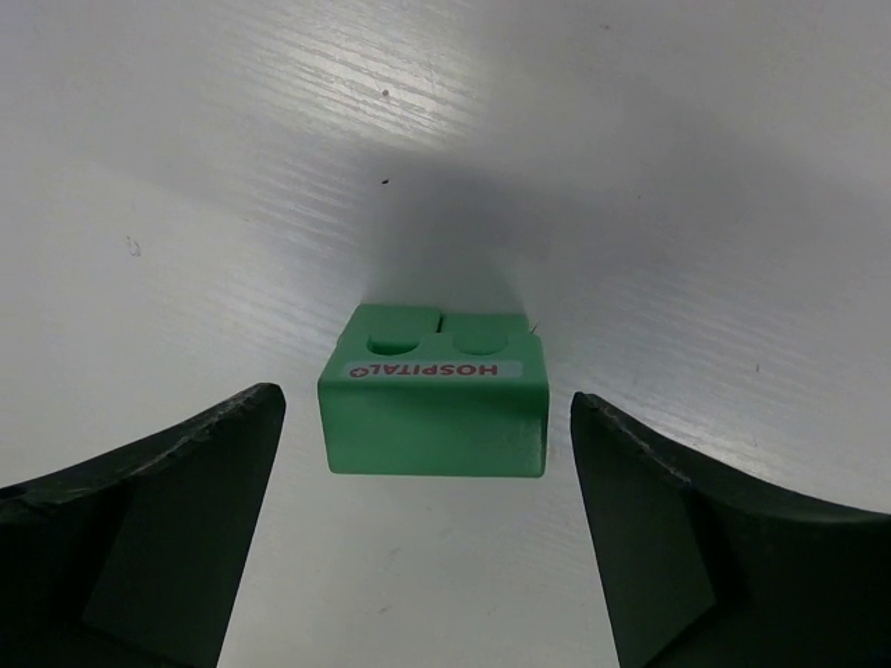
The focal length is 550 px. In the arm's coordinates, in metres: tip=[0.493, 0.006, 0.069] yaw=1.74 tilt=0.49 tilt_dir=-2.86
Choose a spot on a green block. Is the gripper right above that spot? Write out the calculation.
Green block: at (432, 393)
Spot straight below the gripper: (423, 400)
Offset right in the image: about 0.003 m
Offset up in the image: about 0.008 m
Image right, in the arm's axes = (cos(yaw), sin(yaw)) = (cos(1.74), sin(1.74)) = (-0.168, 0.986)
Image up, in the arm's axes = (-sin(yaw), cos(yaw)) = (-0.986, -0.168)
Move = offset right * image right + offset up * image up = 0.003 * (-0.168, 0.986) + 0.008 * (-0.986, -0.168) = (-0.008, 0.002) m
Goal = tip + move = (0.493, 0.006) + (-0.008, 0.002) = (0.485, 0.008) m
Distance to move = sqrt((-0.008)^2 + 0.002^2) = 0.008 m
Lined up (within 0.02 m)? 0.008 < 0.02, so yes
